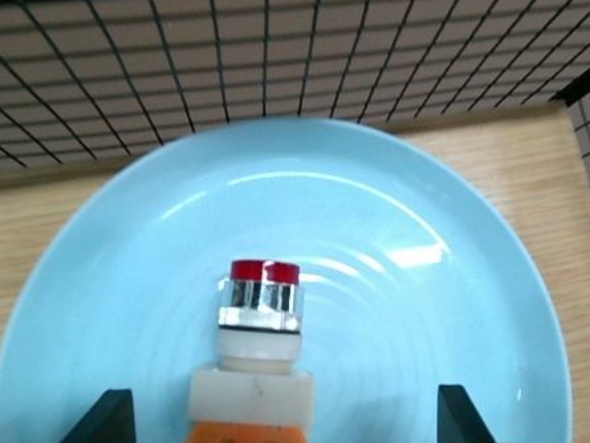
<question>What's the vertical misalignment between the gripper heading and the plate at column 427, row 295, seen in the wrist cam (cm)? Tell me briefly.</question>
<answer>2.1 cm up in the tool frame.</answer>
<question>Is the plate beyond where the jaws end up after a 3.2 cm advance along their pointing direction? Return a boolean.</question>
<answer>true</answer>
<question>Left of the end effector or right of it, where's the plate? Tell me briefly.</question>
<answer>The plate? right.</answer>
